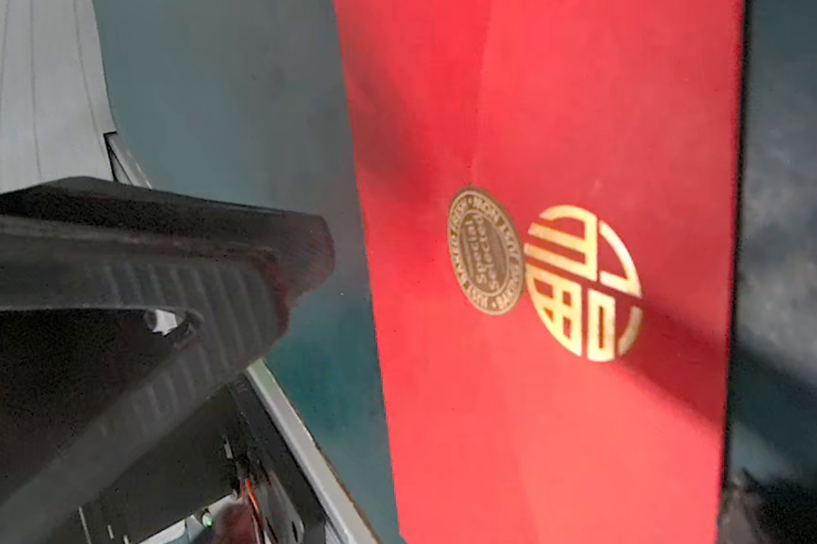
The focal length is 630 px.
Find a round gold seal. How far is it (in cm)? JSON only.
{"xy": [481, 235], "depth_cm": 13.0}
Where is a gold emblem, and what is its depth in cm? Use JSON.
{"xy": [582, 294], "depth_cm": 11.1}
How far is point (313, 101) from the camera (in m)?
0.18
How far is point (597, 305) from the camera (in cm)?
10.8
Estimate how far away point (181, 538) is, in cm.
31.2
